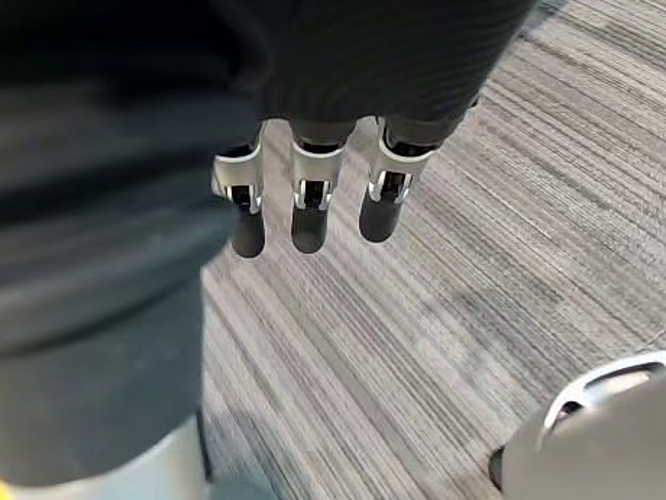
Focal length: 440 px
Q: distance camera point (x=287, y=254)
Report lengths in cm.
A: 71.3 centimeters
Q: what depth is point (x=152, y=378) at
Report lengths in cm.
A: 6.3 centimeters
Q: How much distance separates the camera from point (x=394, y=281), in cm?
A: 63.5 centimeters
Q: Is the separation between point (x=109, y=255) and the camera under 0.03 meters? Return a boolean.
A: False
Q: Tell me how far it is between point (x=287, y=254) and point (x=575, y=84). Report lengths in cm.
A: 46.4 centimeters
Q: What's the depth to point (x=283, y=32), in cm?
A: 6.6 centimeters
